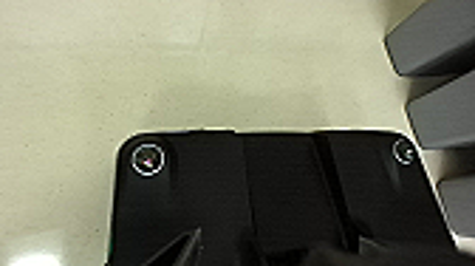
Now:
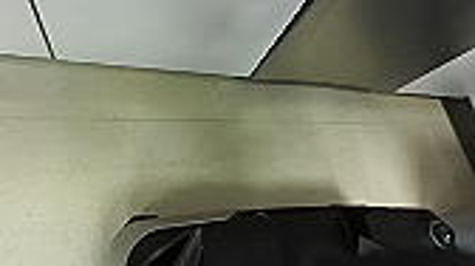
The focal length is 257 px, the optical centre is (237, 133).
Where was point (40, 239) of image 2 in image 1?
[70, 165]
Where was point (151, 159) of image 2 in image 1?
[153, 105]
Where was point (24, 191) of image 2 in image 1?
[55, 129]
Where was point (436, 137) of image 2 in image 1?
hidden
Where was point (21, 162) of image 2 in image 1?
[51, 108]
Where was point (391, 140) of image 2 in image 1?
[394, 85]
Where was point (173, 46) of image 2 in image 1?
out of view
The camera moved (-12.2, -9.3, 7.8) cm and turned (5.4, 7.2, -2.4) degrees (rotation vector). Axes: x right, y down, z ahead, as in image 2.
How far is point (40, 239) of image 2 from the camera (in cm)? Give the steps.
Match in image 1: (70, 165)
Lens distortion: small
With the camera's turn undone = (70, 165) rotated by (-5.4, -7.2, 2.4) degrees = (14, 186)
Disparity in y = 186 - 239 = -53 px
Pixels from centre = 186 - 133 = 53 px
Depth = (focal length * move down - pixels from centre * move ahead) / disparity = (257 * (-9.3) - 53 * 7.8) / (-53) = (-2390.1 - 413.4) / (-53) = -2803.5 / (-53) = 52.9 cm
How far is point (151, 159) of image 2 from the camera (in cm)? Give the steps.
Match in image 1: (153, 105)
Lens distortion: small
With the camera's turn undone = (153, 105) rotated by (-5.4, -7.2, 2.4) degrees = (117, 124)
Disparity in y = 124 - 159 = -35 px
Pixels from centre = 124 - 133 = -9 px
Depth = (focal length * move down - pixels from centre * move ahead) / disparity = (257 * (-9.3) - (-9) * 7.8) / (-35) = (-2390.1 - (-70.2)) / (-35) = -2319.9 / (-35) = 66.3 cm
